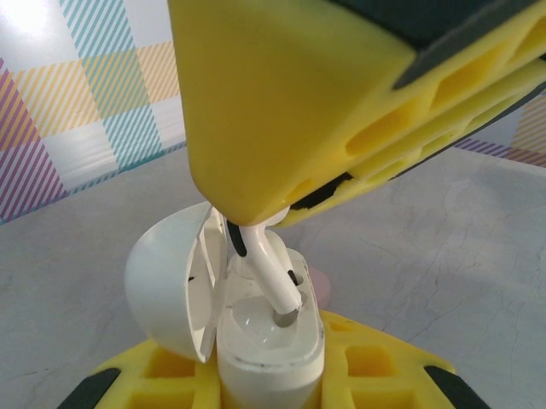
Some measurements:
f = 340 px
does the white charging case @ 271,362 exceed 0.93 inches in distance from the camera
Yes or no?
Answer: Yes.
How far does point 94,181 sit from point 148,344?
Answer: 21.2 inches.
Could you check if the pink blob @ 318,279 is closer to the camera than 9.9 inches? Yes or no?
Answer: No.
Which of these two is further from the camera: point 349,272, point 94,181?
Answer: Point 94,181.
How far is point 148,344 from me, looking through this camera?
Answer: 2.7 inches.
